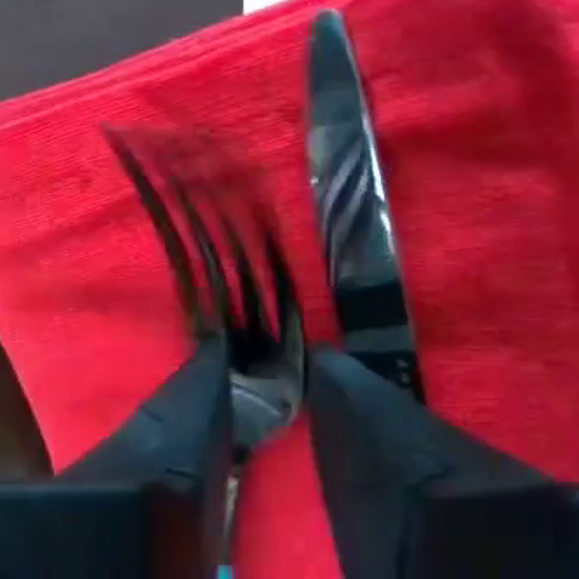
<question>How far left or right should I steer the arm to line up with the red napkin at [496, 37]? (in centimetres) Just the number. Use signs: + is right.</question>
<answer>+2.7</answer>
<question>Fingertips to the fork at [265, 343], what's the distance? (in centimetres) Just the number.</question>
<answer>1.2</answer>
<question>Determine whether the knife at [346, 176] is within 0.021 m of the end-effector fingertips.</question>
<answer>Nope.</answer>
